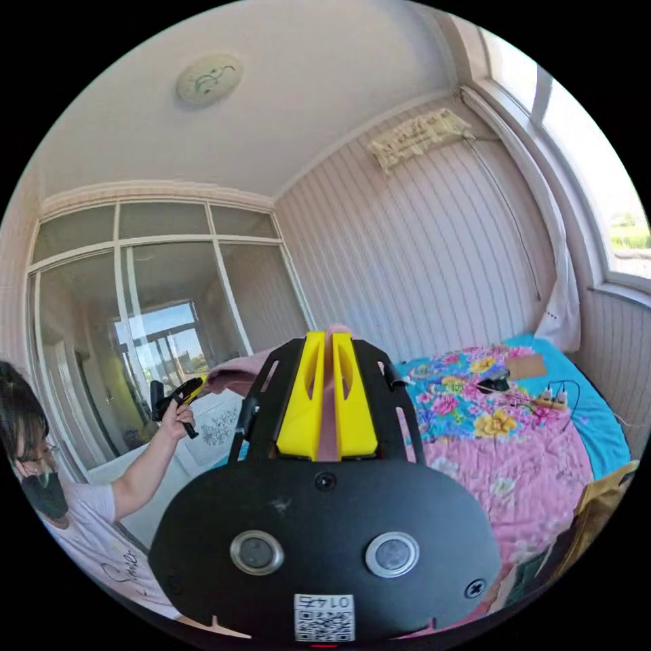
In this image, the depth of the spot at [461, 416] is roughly 81.0 cm.
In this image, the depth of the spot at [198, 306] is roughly 149.6 cm.
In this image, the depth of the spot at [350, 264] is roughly 193.9 cm.
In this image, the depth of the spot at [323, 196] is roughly 192.1 cm.
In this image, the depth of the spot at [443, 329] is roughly 156.6 cm.
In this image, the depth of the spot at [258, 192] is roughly 222.1 cm.
